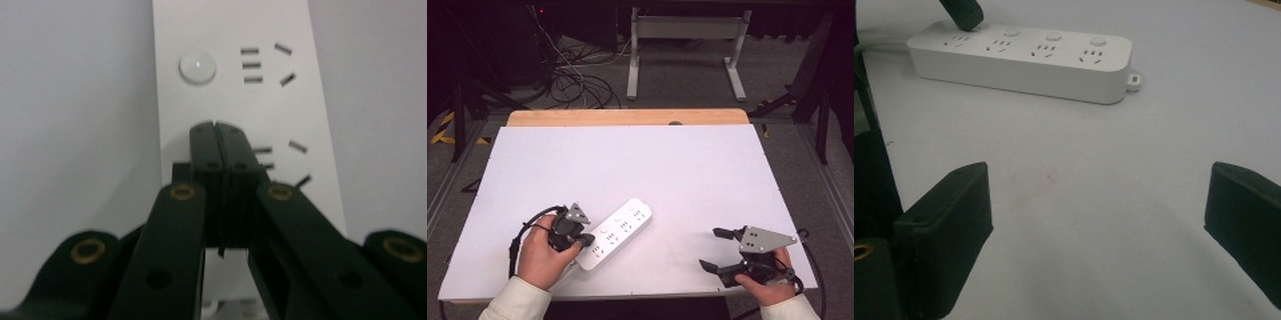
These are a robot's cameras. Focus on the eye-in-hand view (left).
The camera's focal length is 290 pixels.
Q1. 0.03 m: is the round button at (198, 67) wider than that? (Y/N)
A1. N.

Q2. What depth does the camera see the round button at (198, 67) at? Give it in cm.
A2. Maybe 12 cm.

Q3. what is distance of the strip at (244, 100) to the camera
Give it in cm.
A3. The camera is 12 cm from the strip at (244, 100).

